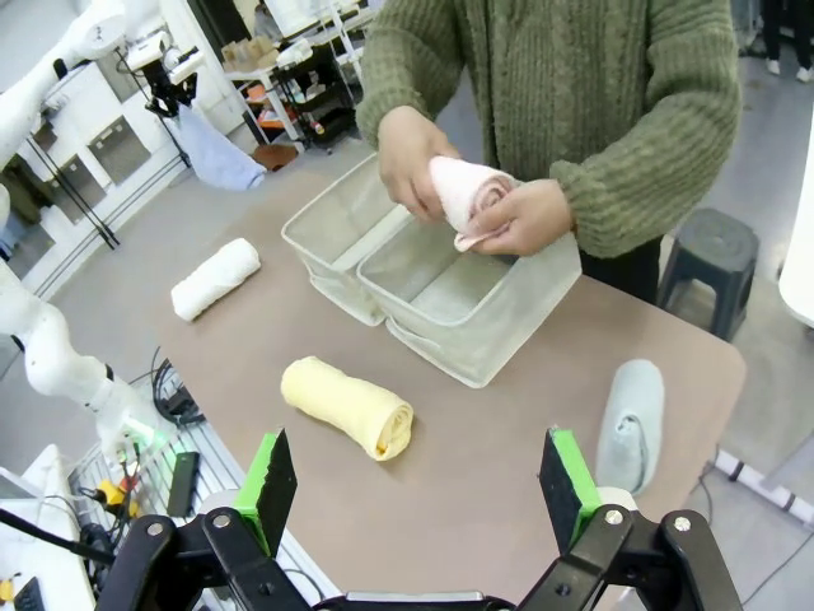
the yellow roll distance to camera (millimetres):
578
the yellow roll width estimate (millimetres):
75
